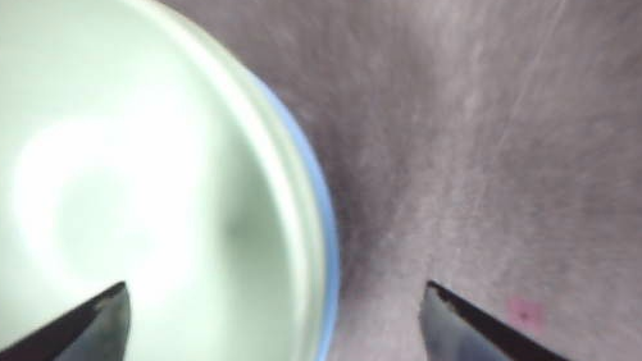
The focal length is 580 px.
sideways offset of the green bowl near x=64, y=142 from fingertips:
left 7.3 cm
tool tip to the green bowl along axis:
7.6 cm
the green bowl above/below tool axis (wrist cam):
up 1.4 cm
